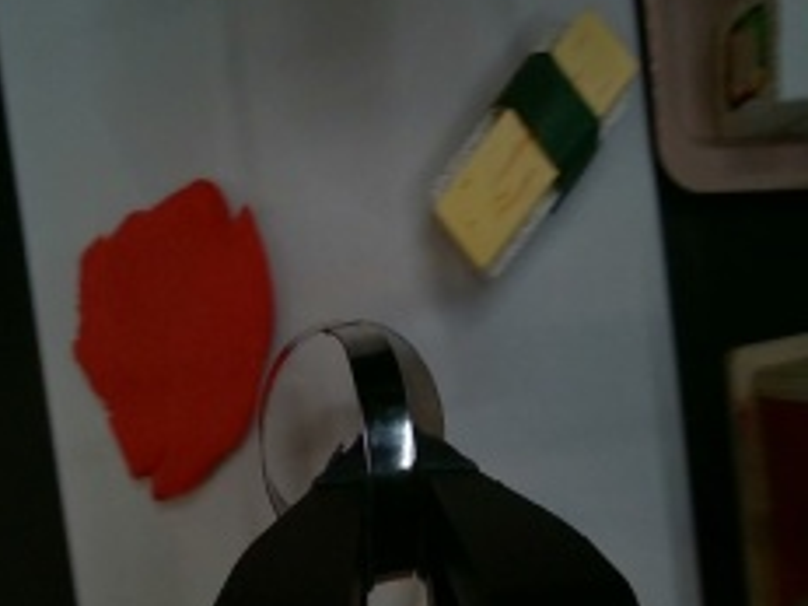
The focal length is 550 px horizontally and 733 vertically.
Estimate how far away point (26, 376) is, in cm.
25.4
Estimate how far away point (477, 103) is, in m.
0.239
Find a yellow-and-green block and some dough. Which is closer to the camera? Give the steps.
Yellow-and-green block: at (536, 155), depth ~ 20.1 cm
Dough: at (173, 331), depth ~ 23.8 cm
Depths: 20.1 < 23.8
Answer: yellow-and-green block
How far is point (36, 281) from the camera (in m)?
0.252
